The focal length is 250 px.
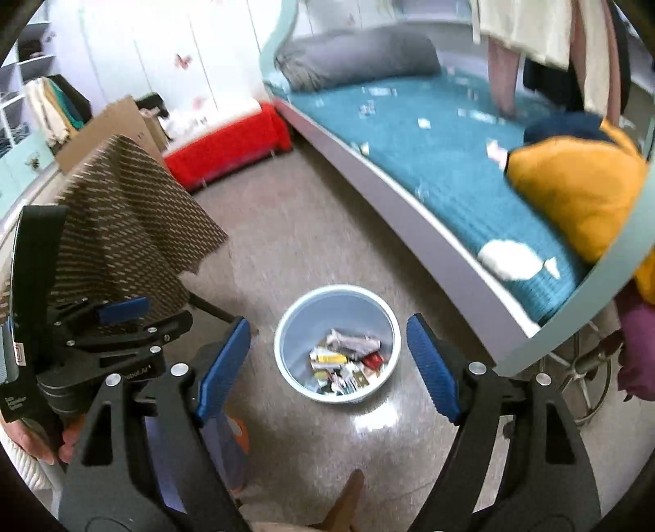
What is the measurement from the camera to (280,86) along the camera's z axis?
1.293m

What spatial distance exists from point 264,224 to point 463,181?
2.932 feet

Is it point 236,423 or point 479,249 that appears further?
point 236,423

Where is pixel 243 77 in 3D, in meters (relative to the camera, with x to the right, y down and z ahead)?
(-0.592, -1.200, 1.367)

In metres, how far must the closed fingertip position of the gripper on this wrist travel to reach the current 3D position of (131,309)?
0.186

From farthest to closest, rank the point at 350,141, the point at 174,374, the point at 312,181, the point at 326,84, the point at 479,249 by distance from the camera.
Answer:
the point at 312,181, the point at 326,84, the point at 350,141, the point at 479,249, the point at 174,374

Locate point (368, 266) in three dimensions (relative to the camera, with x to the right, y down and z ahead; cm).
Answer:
(13.5, 5.0, 87.7)

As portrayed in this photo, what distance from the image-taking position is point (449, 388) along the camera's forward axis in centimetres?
6.9

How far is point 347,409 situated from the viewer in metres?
0.580

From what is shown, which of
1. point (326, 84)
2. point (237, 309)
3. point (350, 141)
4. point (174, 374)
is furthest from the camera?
point (326, 84)

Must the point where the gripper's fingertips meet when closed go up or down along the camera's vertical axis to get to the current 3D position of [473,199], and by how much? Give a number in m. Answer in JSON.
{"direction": "up", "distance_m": 0.129}

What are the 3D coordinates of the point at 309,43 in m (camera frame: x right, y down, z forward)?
(-0.118, -1.234, 1.112)

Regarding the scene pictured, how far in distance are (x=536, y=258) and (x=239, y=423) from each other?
782mm

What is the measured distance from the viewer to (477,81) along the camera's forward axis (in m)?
1.032

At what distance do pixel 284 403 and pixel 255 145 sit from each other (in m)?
1.400

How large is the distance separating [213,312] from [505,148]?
0.874m

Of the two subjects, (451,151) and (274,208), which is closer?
(451,151)

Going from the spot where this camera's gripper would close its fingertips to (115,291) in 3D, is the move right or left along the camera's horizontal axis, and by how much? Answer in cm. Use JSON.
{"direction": "left", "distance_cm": 26.6}

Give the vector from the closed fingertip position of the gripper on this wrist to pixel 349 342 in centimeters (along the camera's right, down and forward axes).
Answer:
(4.9, 19.4, 48.8)

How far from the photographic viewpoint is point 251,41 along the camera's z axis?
1.192m

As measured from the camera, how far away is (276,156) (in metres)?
1.583

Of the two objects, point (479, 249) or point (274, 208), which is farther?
point (274, 208)

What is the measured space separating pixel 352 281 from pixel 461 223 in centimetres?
51.8

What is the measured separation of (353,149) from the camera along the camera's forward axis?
0.642 meters

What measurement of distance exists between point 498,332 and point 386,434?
16.14 inches

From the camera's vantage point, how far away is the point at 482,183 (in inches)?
16.45

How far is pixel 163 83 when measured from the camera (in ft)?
3.709
